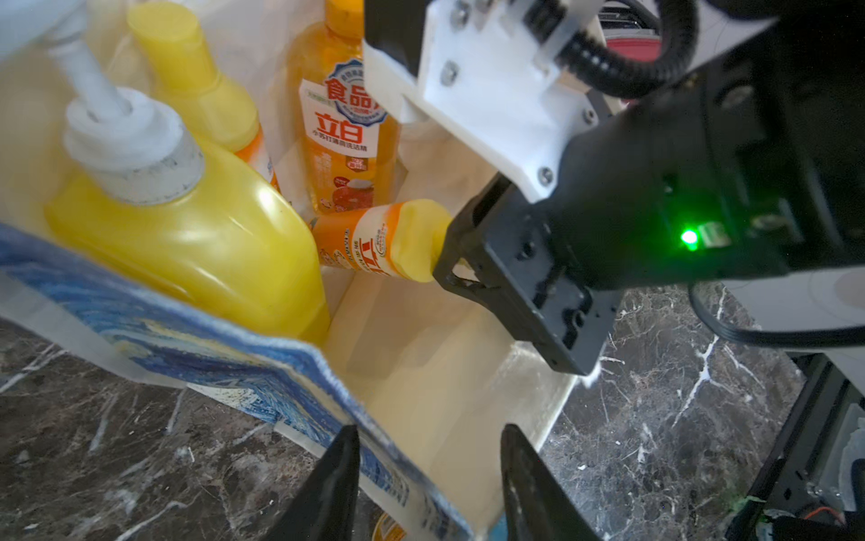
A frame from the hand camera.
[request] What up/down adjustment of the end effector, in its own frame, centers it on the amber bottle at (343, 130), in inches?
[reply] up by 2.8 inches
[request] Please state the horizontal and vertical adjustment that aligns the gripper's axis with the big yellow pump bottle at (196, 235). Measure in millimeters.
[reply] left by 86 millimeters and up by 48 millimeters
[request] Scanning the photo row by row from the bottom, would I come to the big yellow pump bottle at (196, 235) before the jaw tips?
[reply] nope
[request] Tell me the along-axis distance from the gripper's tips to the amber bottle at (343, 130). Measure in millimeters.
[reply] 189 millimeters
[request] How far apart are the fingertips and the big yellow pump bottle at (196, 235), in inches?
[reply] 4.3 inches
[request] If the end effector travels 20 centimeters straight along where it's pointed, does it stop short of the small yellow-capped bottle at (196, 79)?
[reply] nope
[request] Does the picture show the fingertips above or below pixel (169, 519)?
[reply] above
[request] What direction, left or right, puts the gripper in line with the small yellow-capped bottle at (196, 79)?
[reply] left
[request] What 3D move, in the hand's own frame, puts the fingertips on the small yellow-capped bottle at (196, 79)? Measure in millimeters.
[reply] left by 107 millimeters, up by 99 millimeters and forward by 99 millimeters
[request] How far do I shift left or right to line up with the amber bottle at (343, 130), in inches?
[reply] left by 2.5 inches
